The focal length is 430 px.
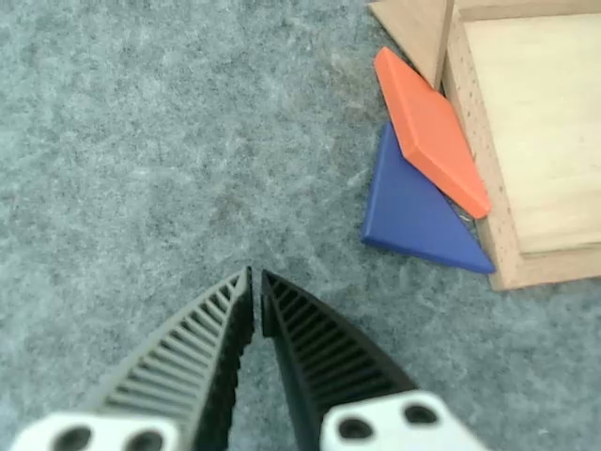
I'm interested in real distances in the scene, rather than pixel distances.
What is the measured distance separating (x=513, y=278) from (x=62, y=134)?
0.159 meters

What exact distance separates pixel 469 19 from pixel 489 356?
0.396ft

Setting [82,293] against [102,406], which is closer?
[102,406]

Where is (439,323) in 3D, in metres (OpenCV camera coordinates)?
(0.050, 0.034, 0.143)

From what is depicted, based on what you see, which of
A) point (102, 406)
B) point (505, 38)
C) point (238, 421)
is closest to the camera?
point (102, 406)

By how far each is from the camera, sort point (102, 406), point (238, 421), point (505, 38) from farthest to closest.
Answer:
point (505, 38) > point (238, 421) > point (102, 406)

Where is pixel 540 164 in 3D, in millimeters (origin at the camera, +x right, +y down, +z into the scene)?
(91, -20, 156)

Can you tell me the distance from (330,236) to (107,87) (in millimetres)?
92

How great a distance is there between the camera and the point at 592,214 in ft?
0.508

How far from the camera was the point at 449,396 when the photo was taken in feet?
0.455

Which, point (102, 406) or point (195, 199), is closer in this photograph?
point (102, 406)

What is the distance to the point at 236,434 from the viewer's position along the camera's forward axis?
133 mm

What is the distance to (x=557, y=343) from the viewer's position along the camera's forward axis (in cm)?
14.6

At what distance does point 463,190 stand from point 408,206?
19 mm

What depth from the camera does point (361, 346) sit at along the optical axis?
0.094 meters

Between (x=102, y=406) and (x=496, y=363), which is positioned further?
(x=496, y=363)

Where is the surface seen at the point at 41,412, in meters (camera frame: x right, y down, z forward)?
(-0.074, 0.057, 0.127)

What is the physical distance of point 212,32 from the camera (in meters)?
0.156

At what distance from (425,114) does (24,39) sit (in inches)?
5.60

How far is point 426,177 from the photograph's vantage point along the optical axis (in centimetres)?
14.5

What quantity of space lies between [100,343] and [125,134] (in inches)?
2.69

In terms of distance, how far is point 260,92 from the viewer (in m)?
0.152

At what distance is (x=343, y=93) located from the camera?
15.4 centimetres
